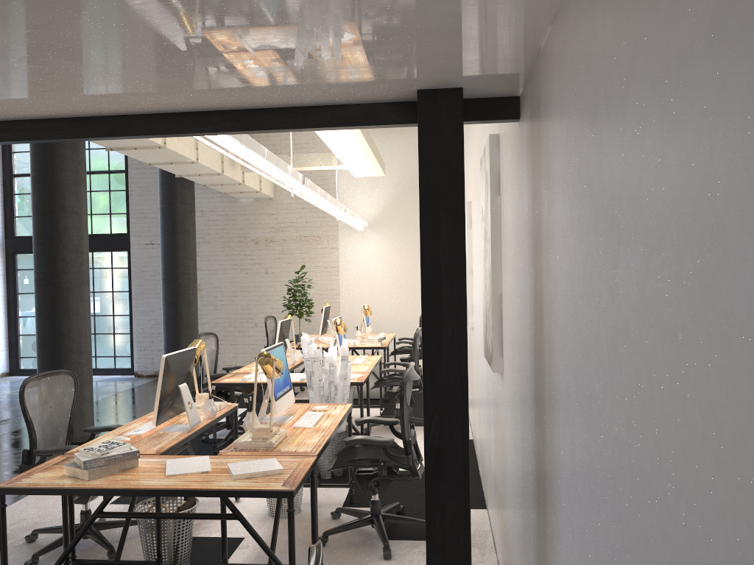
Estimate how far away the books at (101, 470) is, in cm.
316.0
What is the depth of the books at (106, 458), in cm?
315.7
